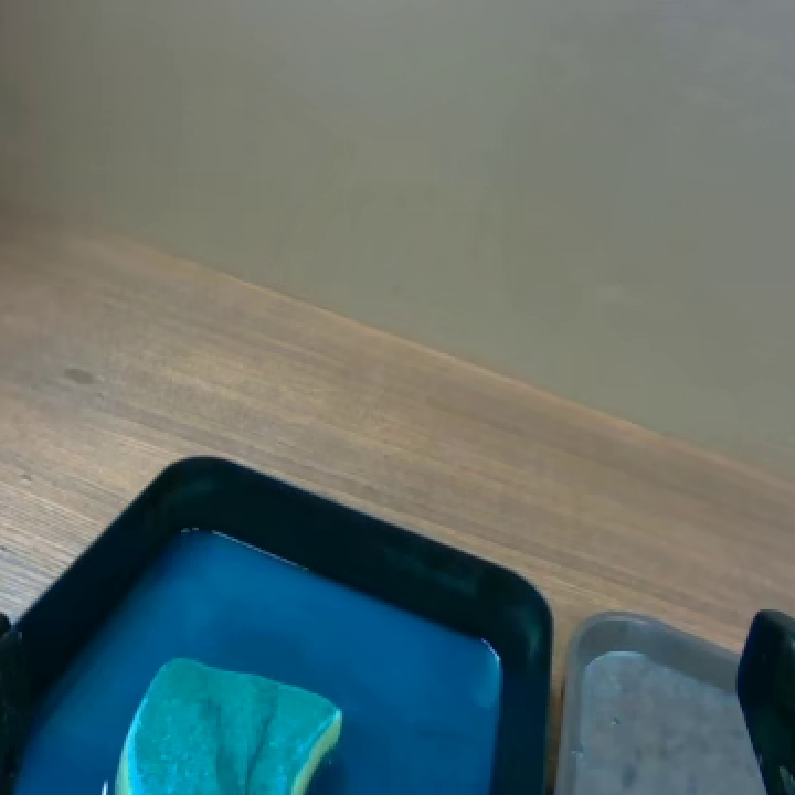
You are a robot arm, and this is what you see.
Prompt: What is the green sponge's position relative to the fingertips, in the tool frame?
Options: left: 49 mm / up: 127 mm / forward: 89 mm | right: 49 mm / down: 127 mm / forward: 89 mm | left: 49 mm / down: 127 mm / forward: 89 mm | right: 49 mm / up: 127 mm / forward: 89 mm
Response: left: 49 mm / down: 127 mm / forward: 89 mm

